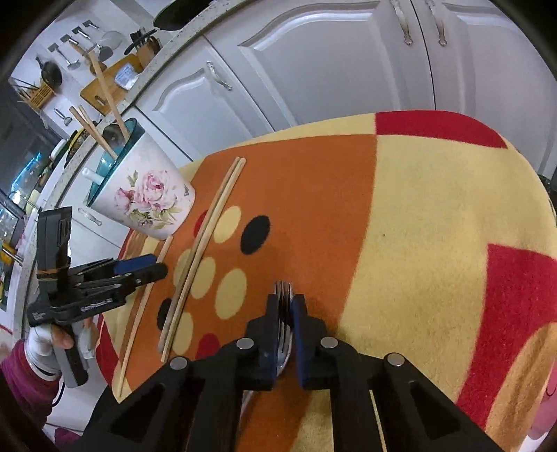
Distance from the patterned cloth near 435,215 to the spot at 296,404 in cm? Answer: 14.4
